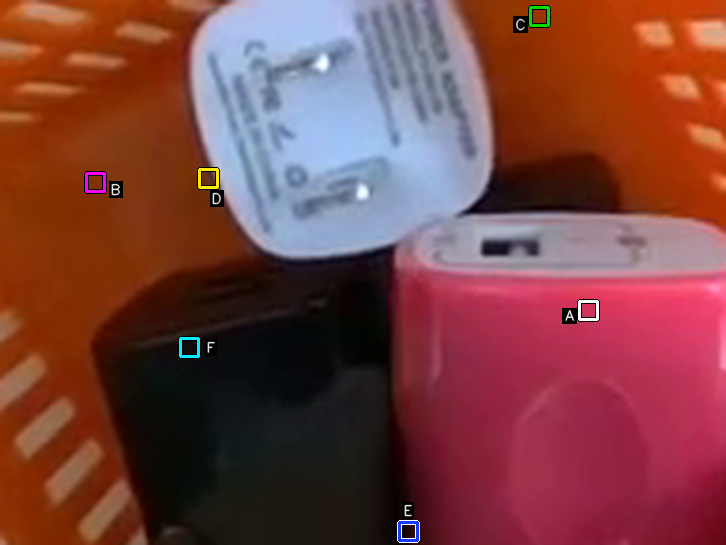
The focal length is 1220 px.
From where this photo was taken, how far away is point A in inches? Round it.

Approximately 3 inches.

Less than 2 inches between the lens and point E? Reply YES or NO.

NO.

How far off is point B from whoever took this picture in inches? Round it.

Approximately 7 inches.

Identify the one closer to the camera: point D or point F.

Point F.

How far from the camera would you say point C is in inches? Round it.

Approximately 6 inches.

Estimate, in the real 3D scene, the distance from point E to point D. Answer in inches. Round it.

Approximately 3 inches.

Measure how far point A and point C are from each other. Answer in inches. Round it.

Approximately 3 inches.

